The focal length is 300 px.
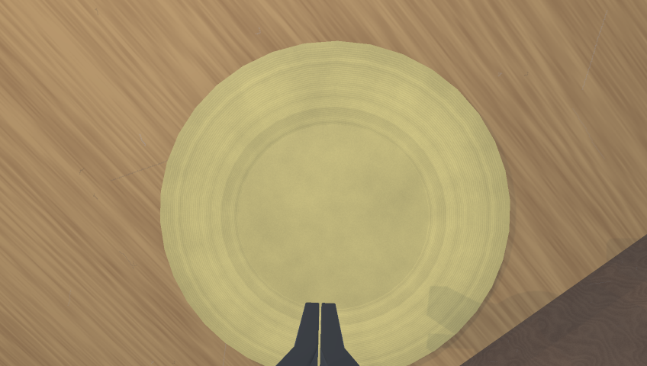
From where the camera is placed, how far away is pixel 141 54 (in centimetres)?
21.8

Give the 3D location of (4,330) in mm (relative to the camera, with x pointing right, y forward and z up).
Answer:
(-269, 255, -125)

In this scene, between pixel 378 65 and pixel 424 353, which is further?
pixel 424 353

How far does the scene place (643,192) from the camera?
0.224 meters

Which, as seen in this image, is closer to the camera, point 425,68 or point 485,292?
point 425,68

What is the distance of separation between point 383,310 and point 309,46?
201mm

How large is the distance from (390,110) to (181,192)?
15.9cm

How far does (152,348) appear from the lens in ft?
0.833

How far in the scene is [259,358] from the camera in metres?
0.235

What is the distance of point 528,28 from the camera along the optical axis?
0.684 feet

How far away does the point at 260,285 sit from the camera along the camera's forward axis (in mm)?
237

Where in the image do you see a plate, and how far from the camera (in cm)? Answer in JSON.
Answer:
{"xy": [335, 203], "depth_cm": 22.7}

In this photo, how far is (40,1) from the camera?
0.701 feet

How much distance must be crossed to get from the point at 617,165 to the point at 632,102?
0.045 meters

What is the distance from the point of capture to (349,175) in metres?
0.223

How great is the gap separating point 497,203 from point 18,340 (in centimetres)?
40.1

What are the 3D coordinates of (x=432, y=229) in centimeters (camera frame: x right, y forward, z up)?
(8.2, 22.7, -3.5)

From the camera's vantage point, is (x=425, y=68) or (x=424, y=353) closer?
(x=425, y=68)
